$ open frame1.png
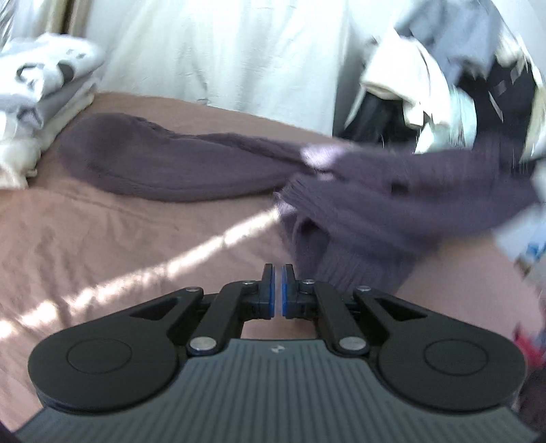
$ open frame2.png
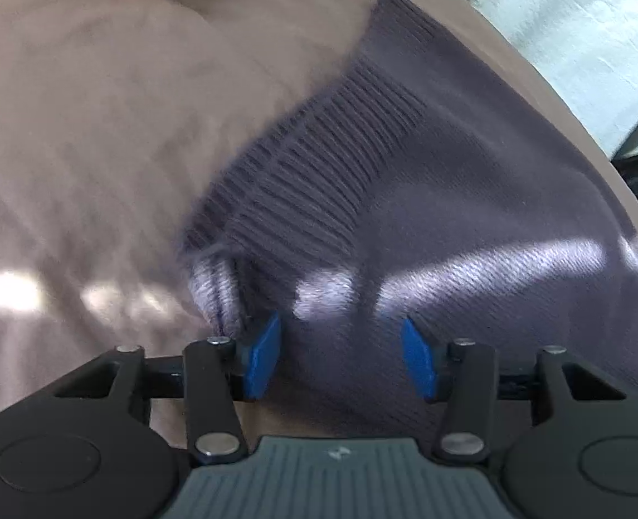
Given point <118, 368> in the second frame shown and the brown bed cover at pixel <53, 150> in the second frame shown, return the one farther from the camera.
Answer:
The brown bed cover at pixel <53, 150> in the second frame shown.
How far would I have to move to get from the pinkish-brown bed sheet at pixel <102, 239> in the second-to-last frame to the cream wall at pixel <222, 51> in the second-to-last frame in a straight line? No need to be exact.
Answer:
About 69 cm.
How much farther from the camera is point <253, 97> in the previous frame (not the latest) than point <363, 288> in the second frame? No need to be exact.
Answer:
60 cm.
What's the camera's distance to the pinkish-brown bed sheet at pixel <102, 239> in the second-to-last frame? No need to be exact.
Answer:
About 20 cm.
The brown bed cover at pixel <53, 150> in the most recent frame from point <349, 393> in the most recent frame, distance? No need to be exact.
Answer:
About 15 cm.
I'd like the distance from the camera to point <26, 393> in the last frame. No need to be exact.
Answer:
About 10 cm.
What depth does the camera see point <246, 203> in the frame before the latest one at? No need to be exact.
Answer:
About 32 cm.
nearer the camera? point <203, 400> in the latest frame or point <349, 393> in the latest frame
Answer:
Point <203, 400> in the latest frame.
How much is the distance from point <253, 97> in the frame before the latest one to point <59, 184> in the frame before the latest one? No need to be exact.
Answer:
About 67 cm.
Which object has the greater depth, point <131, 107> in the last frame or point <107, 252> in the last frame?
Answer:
Point <131, 107> in the last frame.
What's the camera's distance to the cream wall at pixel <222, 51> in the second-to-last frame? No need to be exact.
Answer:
About 65 cm.
